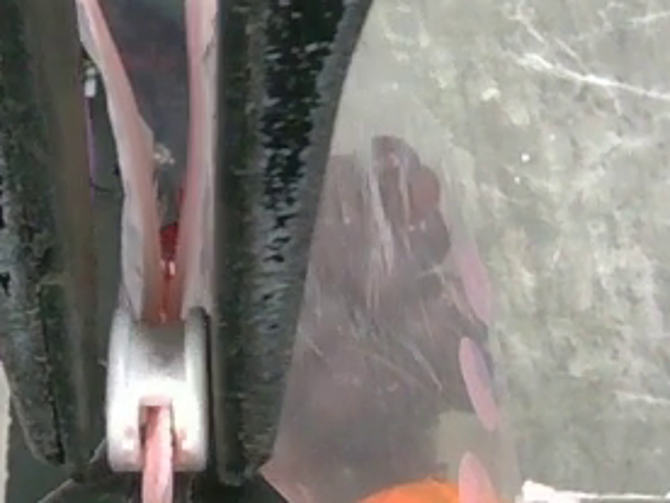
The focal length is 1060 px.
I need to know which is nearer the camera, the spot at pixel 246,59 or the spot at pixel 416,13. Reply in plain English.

Of the spot at pixel 246,59 and the spot at pixel 416,13, the lower depth value goes to the spot at pixel 246,59.

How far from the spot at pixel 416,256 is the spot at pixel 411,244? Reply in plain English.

Between the spot at pixel 411,244 and the spot at pixel 416,256, the distance is 0.6 centimeters.

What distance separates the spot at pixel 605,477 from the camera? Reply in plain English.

The camera sees the spot at pixel 605,477 at a depth of 45.2 centimeters.

